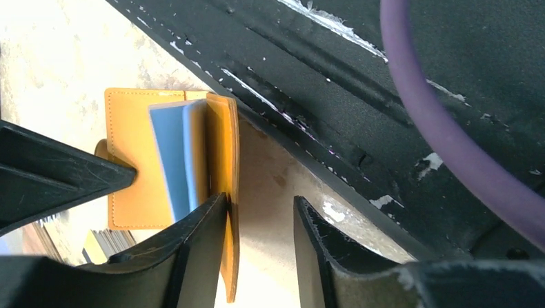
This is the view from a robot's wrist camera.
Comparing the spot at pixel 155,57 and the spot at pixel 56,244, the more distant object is the spot at pixel 56,244.
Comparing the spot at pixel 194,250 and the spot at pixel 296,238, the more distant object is the spot at pixel 296,238.
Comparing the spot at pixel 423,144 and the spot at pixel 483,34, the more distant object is the spot at pixel 423,144.
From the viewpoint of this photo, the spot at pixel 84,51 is 30.0 centimetres away.
